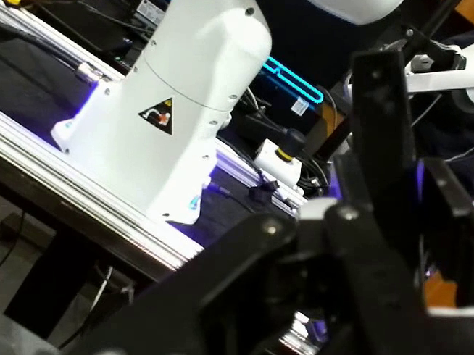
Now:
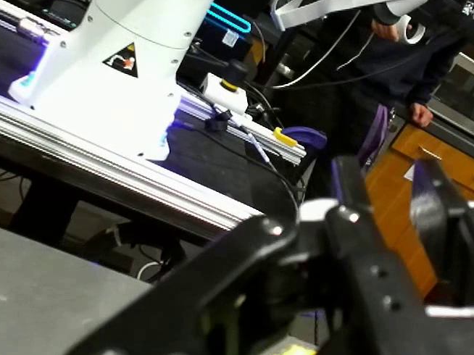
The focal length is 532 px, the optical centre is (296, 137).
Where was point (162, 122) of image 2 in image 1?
[195, 183]
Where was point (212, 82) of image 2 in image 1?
[267, 149]
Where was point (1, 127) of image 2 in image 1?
[27, 166]
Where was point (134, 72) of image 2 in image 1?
[168, 129]
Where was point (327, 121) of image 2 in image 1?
hidden
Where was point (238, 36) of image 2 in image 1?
[308, 106]
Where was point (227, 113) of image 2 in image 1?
[274, 183]
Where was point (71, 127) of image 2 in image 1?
[98, 176]
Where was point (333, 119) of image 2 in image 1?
hidden
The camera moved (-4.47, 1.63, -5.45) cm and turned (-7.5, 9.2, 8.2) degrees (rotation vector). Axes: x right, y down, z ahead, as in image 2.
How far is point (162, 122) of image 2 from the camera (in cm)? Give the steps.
Match in image 1: (195, 183)
Lens distortion: small
With the camera's turn undone = (195, 183) rotated by (7.5, -9.2, -8.2) degrees = (107, 135)
Parallax in x = 107 - 162 = -55 px
Pixels from centre = 107 - 296 = -189 px
Depth = (focal length × move right - pixels from centre × move ahead) / parallax = (532 × (-4.47) - (-189) × (-5.45)) / (-55) = (-2378.04 - 1030.05) / (-55) = -3408.09 / (-55) = 62.0 cm
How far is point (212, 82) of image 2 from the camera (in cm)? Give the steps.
Match in image 1: (267, 149)
Lens distortion: small
With the camera's turn undone = (267, 149) rotated by (7.5, -9.2, -8.2) degrees = (177, 89)
Parallax in x = 177 - 212 = -35 px
Pixels from centre = 177 - 296 = -119 px
Depth = (focal length × move right - pixels from centre × move ahead) / parallax = (532 × (-4.47) - (-119) × (-5.45)) / (-35) = (-2378.04 - 648.55) / (-35) = -3026.59 / (-35) = 86.5 cm
